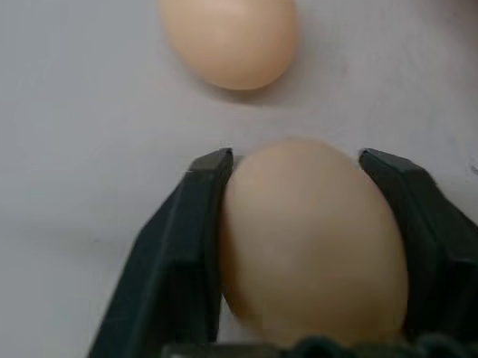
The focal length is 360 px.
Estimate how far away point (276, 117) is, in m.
0.11
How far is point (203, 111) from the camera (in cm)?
11.1
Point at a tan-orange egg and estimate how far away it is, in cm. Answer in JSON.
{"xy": [227, 1], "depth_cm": 9.0}
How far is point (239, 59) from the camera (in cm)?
9.2
